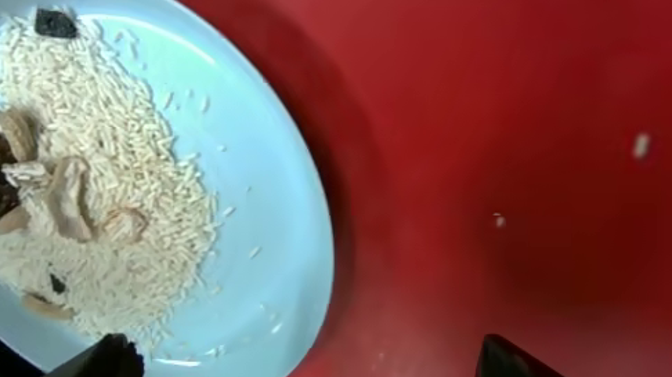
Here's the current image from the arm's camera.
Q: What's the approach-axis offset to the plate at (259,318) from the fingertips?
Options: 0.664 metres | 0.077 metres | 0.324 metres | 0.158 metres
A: 0.077 metres
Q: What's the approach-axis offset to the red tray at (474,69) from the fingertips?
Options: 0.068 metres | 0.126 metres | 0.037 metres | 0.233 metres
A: 0.068 metres
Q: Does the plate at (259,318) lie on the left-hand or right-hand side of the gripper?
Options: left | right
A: left
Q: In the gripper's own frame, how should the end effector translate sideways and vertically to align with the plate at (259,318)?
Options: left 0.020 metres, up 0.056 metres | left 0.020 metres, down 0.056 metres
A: left 0.020 metres, down 0.056 metres
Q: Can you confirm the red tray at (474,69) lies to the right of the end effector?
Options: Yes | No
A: Yes
